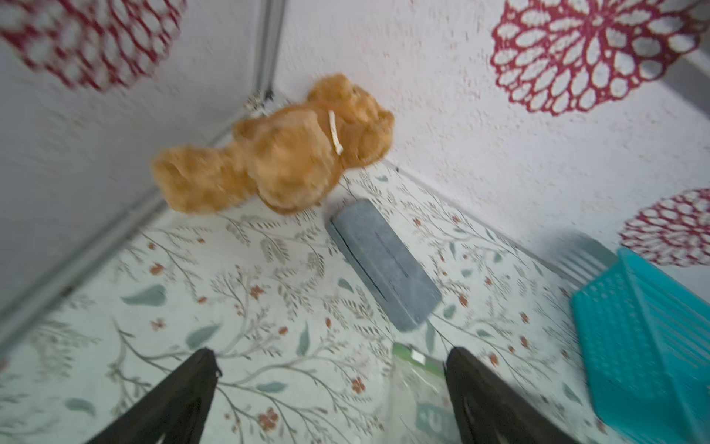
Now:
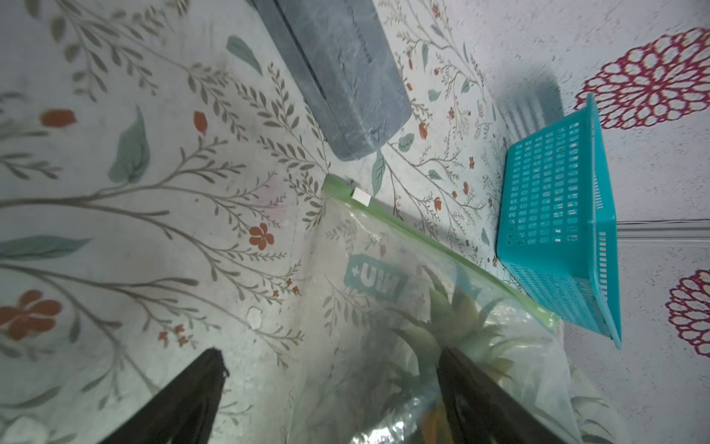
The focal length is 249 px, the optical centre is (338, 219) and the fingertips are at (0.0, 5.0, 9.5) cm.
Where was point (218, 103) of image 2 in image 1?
[335, 312]
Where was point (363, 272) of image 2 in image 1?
[430, 418]
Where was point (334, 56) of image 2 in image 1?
[387, 282]
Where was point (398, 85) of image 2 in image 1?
[429, 283]
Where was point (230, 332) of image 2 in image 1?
out of view
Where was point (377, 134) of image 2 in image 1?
[418, 317]
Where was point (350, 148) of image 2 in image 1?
[403, 325]
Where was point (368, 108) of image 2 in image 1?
[410, 303]
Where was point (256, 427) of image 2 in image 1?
out of view
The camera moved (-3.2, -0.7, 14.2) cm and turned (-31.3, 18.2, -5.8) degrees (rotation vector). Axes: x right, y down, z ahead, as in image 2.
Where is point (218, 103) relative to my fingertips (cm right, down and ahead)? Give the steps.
Match in image 1: (335, 312)
Lens distortion: small, but non-square pixels can throw off triangulation
Depth by eye ≈ 13.2 cm
Right of the camera ≈ -6.3 cm
Down from the camera ≈ -5.8 cm
Offset = (right, down, depth) − fingertips = (-6.3, -5.8, 13.2) − (0.0, 5.0, 9.5) = (-6.3, -10.8, 3.7) cm
Between the fingers? no
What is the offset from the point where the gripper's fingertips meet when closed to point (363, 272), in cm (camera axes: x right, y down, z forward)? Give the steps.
Match in image 1: (430, 418)
Lens distortion: small, but non-square pixels can throw off triangulation
Depth by eye ≈ 17.8 cm
Right of the camera ≈ 1.8 cm
Down from the camera ≈ 3.5 cm
Offset = (right, down, depth) − fingertips = (1.8, 3.5, 17.8) − (0.0, 5.0, 9.5) = (1.8, -1.5, 8.3) cm
Between the fingers? no
